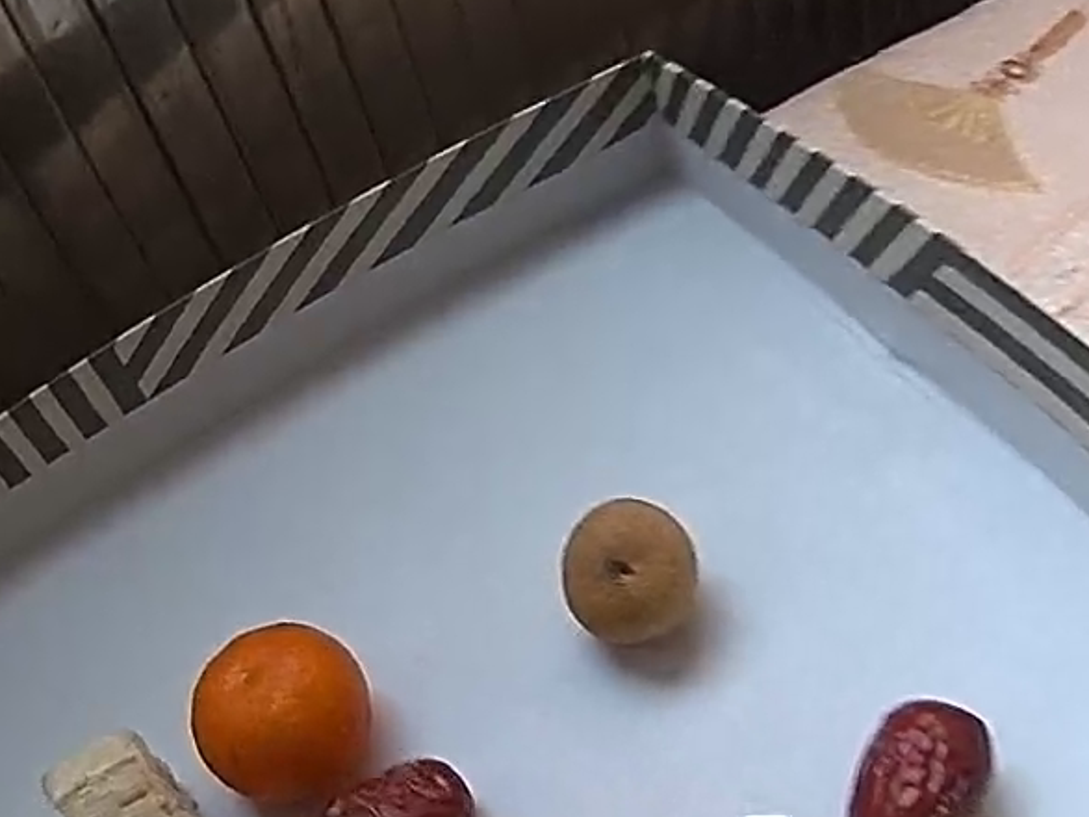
> If this photo were printed on thin paper and viewed through the back against a light, would the red date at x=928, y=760 appear to the right or left of the brown round fruit at x=629, y=559?
A) right B) left
B
> Would pushing the red date toward the brown round fruit at x=629, y=559 send it rightward in this image?
A) no B) yes
A
> Sweeping your gaze down the frame from its upper edge, which would you notice first, the brown round fruit at x=629, y=559 or the red date?
A) the brown round fruit B) the red date
A
